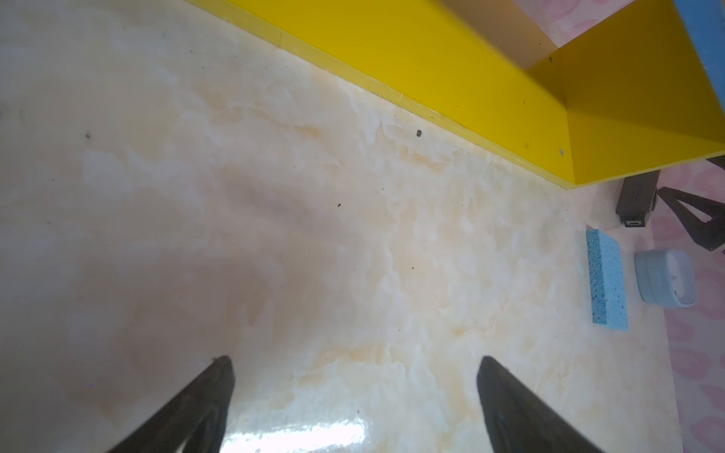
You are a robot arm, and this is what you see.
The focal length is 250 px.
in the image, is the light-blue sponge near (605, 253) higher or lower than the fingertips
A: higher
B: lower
A
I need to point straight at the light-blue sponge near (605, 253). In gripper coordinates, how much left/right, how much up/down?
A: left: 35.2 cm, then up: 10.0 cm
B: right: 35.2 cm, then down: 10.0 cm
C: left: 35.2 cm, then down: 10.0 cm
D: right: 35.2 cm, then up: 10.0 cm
B
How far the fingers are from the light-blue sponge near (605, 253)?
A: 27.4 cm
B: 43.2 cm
B
